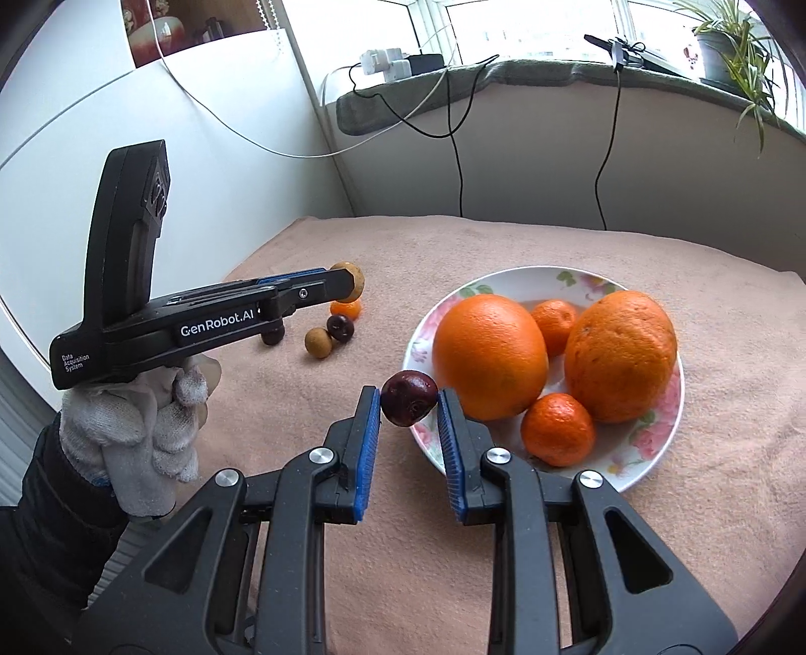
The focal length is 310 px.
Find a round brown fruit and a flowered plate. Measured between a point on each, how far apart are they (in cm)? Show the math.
Round brown fruit: at (409, 392), depth ~ 11.6 cm
Flowered plate: at (628, 449), depth ~ 11.9 cm
Difference across the image ~ 12.1 cm
Depth difference = 11.9 - 11.6 = 0.3 cm
Total distance = sqrt(difference across the image**2 + depth difference**2) = sqrt(12.1**2 + 0.3**2) = 12.1 cm
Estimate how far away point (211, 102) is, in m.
0.319
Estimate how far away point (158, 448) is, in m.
0.115
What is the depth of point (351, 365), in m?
0.248
